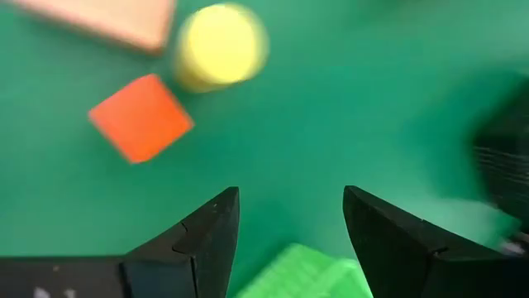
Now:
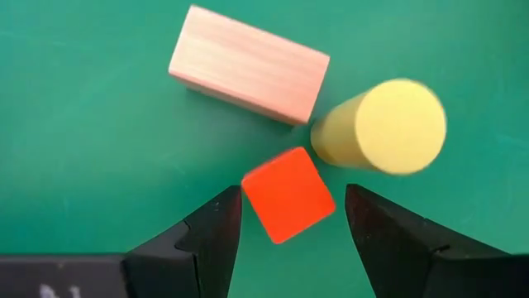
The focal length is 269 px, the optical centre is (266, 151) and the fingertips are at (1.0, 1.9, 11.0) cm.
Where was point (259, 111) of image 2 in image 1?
[109, 38]
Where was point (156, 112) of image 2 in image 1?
out of view
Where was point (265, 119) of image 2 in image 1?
[120, 51]
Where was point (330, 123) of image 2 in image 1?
[177, 48]
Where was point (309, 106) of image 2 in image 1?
[154, 29]
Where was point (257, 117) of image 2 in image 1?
[112, 49]
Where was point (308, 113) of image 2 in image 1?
[155, 38]
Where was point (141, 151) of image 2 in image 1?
out of view
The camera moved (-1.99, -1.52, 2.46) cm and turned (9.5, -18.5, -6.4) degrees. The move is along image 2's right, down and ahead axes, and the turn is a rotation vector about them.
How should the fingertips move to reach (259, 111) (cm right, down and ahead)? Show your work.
Match in image 1: (109, 38)
Lens distortion: small
Corrected for the turn = (109, 38) rotated by (-9.5, 18.5, 6.4) degrees = (224, 87)
Shift in x = 224 - 259 = -35 px
Pixels from centre = 224 - 266 = -42 px
Depth = (focal length · move right - pixels from centre · move ahead) / shift = (269 · (-1.99) - (-42) · 2.46) / (-35) = (-535.31 - (-103.32)) / (-35) = -431.99 / (-35) = 12.3 cm
Right of the camera = (x - centre x) · depth / focal length = (259 - 266) · 12.3 / 269 = -0.3 cm
Down from the camera = (y - centre y) · depth / focal length = (111 - 151) · 12.3 / 269 = -1.8 cm
Offset = (right, down, depth) - fingertips = (-0.3, -1.8, 12.3) - (1.0, 1.9, 11.0) = (-1.3, -3.7, 1.3) cm
If I closed now, would that point be between the fingertips? no
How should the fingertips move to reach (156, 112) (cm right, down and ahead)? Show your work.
Match in image 1: out of view, so can't triangulate
Estimated depth ≈ 12.8 cm
Right of the camera = (x - centre x) · depth / focal length = (156 - 266) · 12.8 / 269 = -5.2 cm
Down from the camera = (y - centre y) · depth / focal length = (112 - 151) · 12.8 / 269 = -1.9 cm
Offset = (right, down, depth) - fingertips = (-5.2, -1.9, 12.8) - (1.0, 1.9, 11.0) = (-6.2, -3.8, 1.8) cm
If I closed now, would that point be between the fingertips? no
